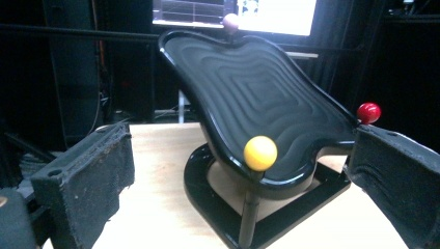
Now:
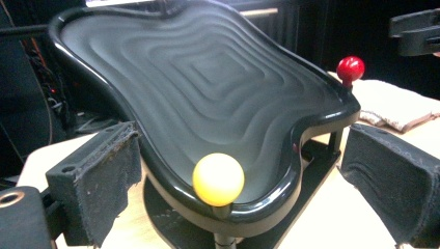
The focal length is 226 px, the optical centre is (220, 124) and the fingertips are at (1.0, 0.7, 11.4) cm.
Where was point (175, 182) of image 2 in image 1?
[229, 154]
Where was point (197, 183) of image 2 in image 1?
[247, 151]
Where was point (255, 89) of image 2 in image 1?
[290, 111]
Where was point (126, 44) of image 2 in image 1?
[203, 60]
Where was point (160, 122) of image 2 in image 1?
[221, 117]
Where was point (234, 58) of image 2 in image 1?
[276, 85]
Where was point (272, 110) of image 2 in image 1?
[300, 128]
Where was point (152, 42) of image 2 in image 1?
[220, 62]
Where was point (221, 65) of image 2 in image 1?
[267, 89]
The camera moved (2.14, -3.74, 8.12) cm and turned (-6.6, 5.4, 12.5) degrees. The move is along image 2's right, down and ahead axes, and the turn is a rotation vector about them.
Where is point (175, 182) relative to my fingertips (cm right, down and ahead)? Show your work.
Same point in image 1: (229, 154)
Lens distortion: small
Corrected for the turn = (229, 154) rotated by (6.6, -5.4, -12.5) degrees = (211, 128)
Parallax in y = 128 - 182 = -54 px
Pixels from centre = 128 - 124 = 4 px
Depth = (focal length · move down - pixels from centre · move ahead) / parallax = (226 · (-3.74) - 4 · 8.12) / (-54) = (-845.24 - 32.48) / (-54) = -877.72 / (-54) = 16.3 cm
Right of the camera = (x - centre x) · depth / focal length = (175 - 220) · 16.3 / 226 = -3.2 cm
Down from the camera = (y - centre y) · depth / focal length = (182 - 124) · 16.3 / 226 = 4.2 cm
Offset = (right, down, depth) - fingertips = (-3.2, 4.2, 16.3) - (1.0, 0.7, 11.4) = (-4.2, 3.5, 4.9) cm
Between the fingers? no
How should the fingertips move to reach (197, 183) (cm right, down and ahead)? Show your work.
Same point in image 1: (247, 151)
Lens distortion: small
Corrected for the turn = (247, 151) rotated by (6.6, -5.4, -12.5) degrees = (228, 121)
Parallax in y = 121 - 183 = -62 px
Pixels from centre = 121 - 124 = -3 px
Depth = (focal length · move down - pixels from centre · move ahead) / parallax = (226 · (-3.74) - (-3) · 8.12) / (-62) = (-845.24 - (-24.36)) / (-62) = -820.88 / (-62) = 13.2 cm
Right of the camera = (x - centre x) · depth / focal length = (197 - 220) · 13.2 / 226 = -1.3 cm
Down from the camera = (y - centre y) · depth / focal length = (183 - 124) · 13.2 / 226 = 3.4 cm
Offset = (right, down, depth) - fingertips = (-1.3, 3.4, 13.2) - (1.0, 0.7, 11.4) = (-2.3, 2.7, 1.8) cm
Between the fingers? no
